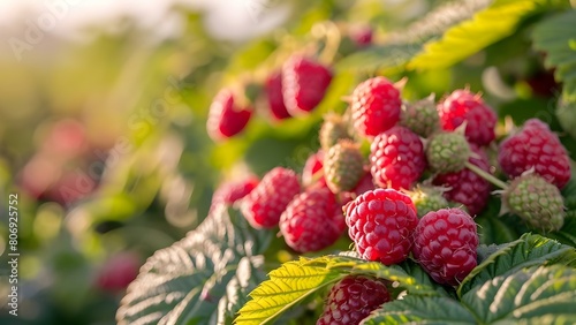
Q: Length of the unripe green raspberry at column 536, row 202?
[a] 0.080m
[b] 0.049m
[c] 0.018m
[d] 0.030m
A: c
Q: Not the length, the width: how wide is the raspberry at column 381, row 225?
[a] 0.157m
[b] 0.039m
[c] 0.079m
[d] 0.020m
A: d
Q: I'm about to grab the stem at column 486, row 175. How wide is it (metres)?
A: 0.002m.
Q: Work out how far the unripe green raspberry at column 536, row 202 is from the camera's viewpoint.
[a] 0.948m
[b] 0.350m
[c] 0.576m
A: b
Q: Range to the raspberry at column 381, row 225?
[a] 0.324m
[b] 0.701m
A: a
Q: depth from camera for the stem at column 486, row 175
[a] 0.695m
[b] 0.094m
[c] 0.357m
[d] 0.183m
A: c
